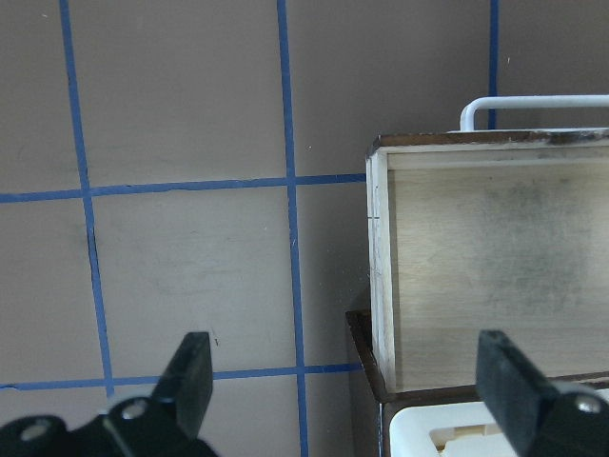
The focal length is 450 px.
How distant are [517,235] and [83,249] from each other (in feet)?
1.569

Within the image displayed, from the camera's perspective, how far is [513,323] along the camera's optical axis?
16.73 inches

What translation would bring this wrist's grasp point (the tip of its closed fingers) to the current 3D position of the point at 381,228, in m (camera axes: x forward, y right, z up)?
(0.222, 0.048, 0.037)

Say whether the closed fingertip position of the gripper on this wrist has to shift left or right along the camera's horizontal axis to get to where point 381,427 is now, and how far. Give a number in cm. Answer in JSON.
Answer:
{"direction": "right", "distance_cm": 4.2}

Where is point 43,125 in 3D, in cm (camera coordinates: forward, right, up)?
(50.5, -30.6, 11.7)

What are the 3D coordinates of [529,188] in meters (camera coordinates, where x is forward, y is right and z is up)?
(0.425, 0.208, 0.037)

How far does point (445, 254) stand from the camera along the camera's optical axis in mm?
422

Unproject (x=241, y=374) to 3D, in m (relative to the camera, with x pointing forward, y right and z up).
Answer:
(0.555, -0.089, -0.183)

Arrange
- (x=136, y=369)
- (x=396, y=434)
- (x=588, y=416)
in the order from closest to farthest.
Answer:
(x=588, y=416) → (x=396, y=434) → (x=136, y=369)

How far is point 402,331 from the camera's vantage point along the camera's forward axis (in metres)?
0.422

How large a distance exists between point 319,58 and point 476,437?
405mm

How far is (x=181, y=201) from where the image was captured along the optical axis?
522 mm

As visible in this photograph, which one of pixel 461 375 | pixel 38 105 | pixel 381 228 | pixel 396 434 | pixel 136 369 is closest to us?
pixel 396 434

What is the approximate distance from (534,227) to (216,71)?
1.227 ft

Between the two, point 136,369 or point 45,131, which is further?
point 136,369

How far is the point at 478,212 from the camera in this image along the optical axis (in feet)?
1.389

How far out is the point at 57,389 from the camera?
0.549 meters

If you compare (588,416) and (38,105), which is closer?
(588,416)

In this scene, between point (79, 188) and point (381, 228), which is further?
point (79, 188)

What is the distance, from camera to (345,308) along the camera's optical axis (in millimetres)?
547

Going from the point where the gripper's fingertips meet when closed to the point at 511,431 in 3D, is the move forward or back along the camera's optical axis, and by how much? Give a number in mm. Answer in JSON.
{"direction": "back", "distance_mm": 42}

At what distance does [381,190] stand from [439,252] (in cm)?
9.4

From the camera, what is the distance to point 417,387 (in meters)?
0.425

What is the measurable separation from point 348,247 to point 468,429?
26.2 centimetres

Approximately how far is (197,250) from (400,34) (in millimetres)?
343

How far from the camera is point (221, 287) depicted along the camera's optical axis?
0.538 m

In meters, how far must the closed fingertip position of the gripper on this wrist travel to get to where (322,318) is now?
0.396
